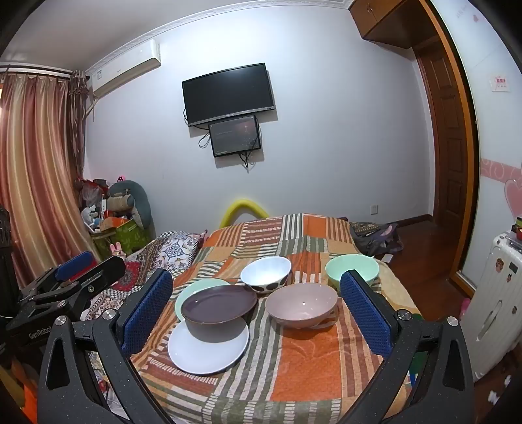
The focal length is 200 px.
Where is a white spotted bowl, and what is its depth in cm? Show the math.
Position in the image: (266, 273)
Edge pixels: (247, 284), (290, 261)
Size in pixels = √((290 - 247)² + (284 - 261)²) = 49 px
Actual size ≈ 13.9 cm
Distance from the camera = focal length × actual size / size in pixels = 200 × 13.9 / 49 = 56.7 cm
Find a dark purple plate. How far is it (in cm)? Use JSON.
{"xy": [218, 303], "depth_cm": 47.3}
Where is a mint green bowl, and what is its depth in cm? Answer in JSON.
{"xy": [340, 265], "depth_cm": 51.6}
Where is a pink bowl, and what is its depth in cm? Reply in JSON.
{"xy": [302, 303], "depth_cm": 43.9}
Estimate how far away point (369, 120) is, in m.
1.486
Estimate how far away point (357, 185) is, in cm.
168.8
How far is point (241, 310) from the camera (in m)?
0.425
